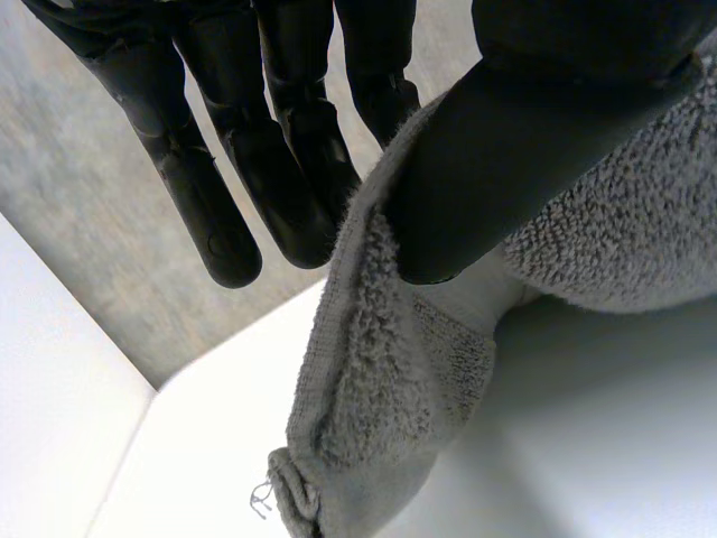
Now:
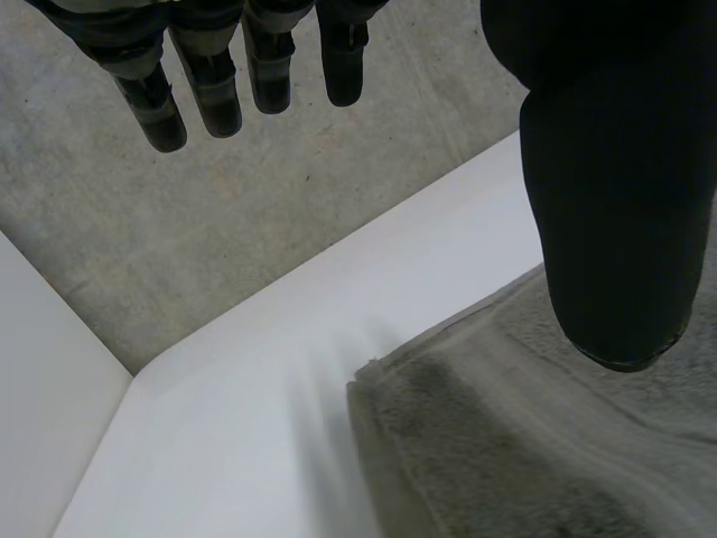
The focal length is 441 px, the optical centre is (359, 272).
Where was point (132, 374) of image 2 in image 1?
[156, 389]
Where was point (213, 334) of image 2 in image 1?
[233, 350]
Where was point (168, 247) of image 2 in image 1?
[190, 266]
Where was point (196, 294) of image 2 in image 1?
[217, 311]
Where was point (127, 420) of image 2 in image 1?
[152, 434]
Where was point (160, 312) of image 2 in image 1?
[183, 328]
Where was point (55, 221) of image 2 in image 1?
[85, 242]
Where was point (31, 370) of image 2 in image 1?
[64, 385]
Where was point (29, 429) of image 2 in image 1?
[63, 443]
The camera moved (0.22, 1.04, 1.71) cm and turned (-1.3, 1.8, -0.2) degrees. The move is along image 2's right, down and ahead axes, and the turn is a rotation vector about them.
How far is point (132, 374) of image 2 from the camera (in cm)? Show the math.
Match in image 1: (156, 389)
Lens distortion: small
Without the rotation = (156, 389) rotated by (1.3, -1.8, 0.2) degrees = (140, 379)
Disparity in x = 140 − 132 = 8 px, too small to triangulate
Depth ≈ 62.5 cm
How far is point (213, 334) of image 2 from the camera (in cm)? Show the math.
Match in image 1: (233, 350)
Lens distortion: small
Without the rotation = (233, 350) rotated by (1.3, -1.8, 0.2) degrees = (218, 340)
Disparity in y = 340 − 334 = 6 px, too small to triangulate
Depth ≈ 57.5 cm
